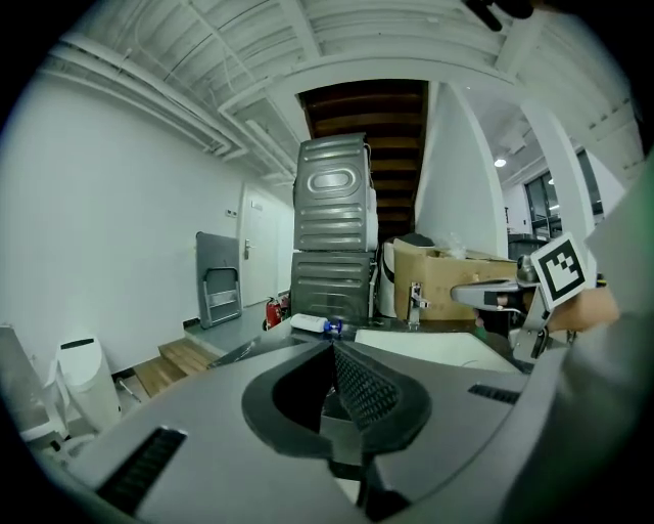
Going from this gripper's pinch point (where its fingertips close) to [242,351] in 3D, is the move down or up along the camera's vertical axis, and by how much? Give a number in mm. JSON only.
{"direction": "down", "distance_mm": 174}

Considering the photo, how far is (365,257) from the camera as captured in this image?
88.7cm

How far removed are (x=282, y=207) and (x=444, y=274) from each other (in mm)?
3378

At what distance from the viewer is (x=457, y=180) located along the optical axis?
0.99 metres

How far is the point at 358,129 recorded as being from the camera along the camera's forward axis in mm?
1327

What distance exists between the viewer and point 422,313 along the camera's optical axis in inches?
22.95

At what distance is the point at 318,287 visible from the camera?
3.136 ft

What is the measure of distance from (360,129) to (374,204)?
1.06m

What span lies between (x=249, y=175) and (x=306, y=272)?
2.30 metres

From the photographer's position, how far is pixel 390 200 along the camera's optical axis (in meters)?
1.99

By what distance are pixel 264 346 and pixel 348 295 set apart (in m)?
0.61

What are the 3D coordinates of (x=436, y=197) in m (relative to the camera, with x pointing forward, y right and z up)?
(1.444, 1.203, 0.744)

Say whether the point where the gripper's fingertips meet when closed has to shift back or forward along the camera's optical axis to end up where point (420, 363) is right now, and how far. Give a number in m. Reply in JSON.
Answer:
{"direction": "back", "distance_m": 0.047}

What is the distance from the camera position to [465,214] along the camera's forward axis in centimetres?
94.9

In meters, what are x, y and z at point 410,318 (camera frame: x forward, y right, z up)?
(0.546, 0.318, -0.216)

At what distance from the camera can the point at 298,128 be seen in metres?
1.43

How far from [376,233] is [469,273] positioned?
21.92 inches

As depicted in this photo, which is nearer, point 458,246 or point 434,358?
point 434,358

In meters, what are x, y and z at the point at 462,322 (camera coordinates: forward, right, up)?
(0.506, 0.559, -0.249)

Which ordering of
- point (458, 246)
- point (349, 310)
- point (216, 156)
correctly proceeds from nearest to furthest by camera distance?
1. point (458, 246)
2. point (349, 310)
3. point (216, 156)

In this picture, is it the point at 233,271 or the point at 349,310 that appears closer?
the point at 349,310

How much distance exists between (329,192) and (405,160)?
1.36 metres

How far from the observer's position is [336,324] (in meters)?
0.54

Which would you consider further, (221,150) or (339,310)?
(221,150)

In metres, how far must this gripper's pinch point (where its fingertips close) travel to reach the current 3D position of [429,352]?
0.58

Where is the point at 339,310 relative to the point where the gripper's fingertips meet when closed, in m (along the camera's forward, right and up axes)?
(0.816, 0.058, -0.236)

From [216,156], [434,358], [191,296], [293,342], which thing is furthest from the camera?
[216,156]
